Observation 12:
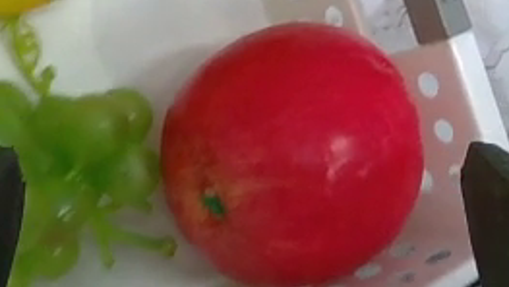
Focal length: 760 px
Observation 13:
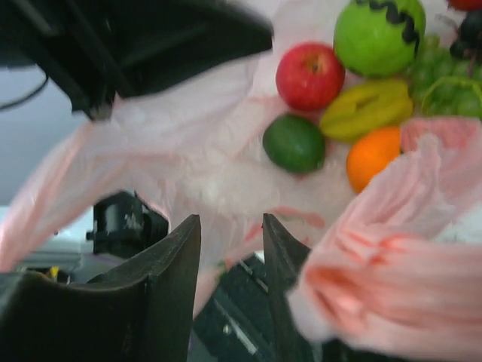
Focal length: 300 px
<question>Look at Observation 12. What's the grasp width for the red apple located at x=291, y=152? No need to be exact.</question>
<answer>75 millimetres</answer>
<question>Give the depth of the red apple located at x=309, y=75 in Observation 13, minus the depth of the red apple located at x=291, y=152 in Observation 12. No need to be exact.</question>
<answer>116 millimetres</answer>
